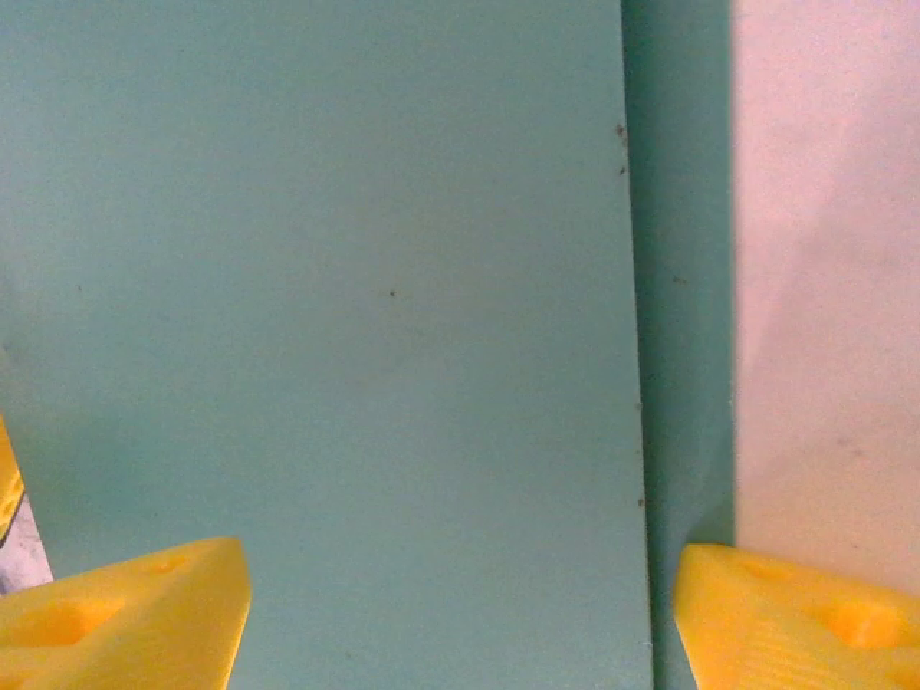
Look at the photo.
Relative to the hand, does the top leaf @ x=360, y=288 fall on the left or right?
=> Left
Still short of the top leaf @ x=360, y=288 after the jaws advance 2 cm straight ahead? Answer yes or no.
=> Yes
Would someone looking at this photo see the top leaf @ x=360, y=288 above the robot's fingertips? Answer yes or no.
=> Yes
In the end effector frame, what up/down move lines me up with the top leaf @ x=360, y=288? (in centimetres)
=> 3.7 cm up
